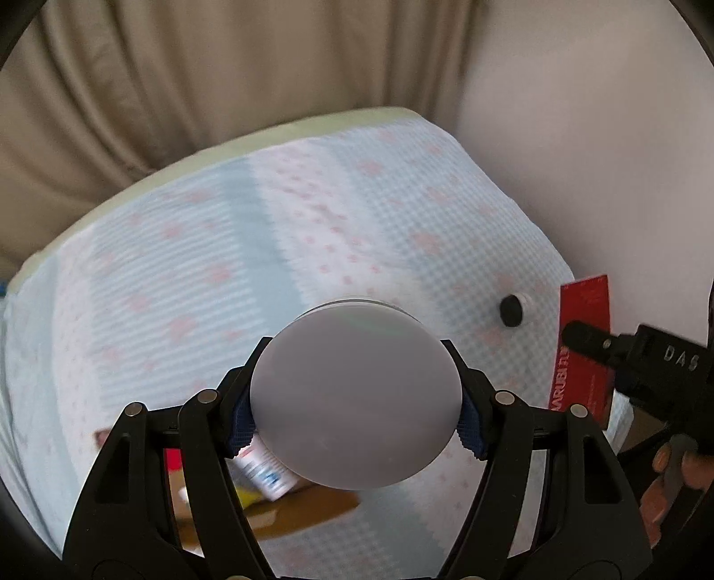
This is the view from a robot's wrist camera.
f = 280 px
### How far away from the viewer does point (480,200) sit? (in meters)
0.561m or so.

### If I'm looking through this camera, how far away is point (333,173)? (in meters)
About 0.547m.

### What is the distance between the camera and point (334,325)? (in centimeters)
I'd estimate 8.9cm.

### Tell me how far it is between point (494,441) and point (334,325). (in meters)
That's roughly 0.063m.

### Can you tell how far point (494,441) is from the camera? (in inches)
2.4in, roughly.

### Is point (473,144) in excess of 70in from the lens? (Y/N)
N.

